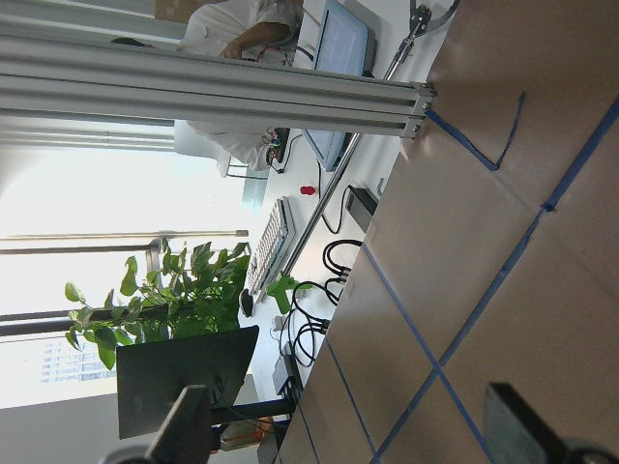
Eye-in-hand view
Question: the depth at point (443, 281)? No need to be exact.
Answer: Roughly 55 centimetres.

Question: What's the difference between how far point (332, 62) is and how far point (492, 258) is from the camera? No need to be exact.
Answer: I'd say 43 centimetres.

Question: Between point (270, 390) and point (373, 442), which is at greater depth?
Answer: It's point (270, 390).

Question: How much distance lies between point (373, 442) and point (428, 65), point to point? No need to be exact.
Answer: 59 centimetres

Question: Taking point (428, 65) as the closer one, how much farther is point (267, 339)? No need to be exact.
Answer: 74 centimetres behind.

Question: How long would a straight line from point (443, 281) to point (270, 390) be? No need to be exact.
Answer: Somewhere around 100 centimetres.

